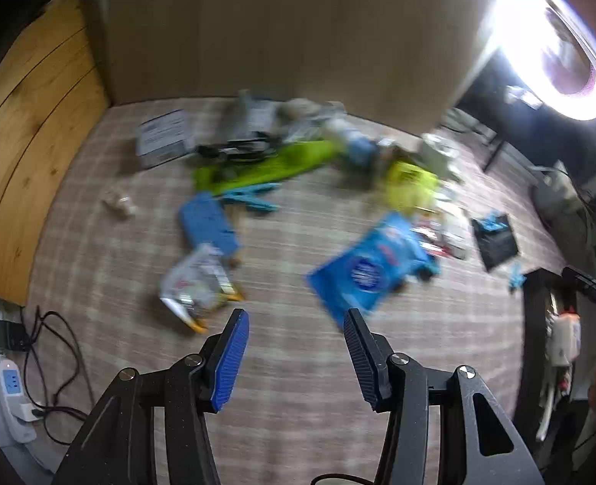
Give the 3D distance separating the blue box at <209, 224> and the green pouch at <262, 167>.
3.6 inches
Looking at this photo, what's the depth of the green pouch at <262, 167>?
10.3 inches
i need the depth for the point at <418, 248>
9.7 inches
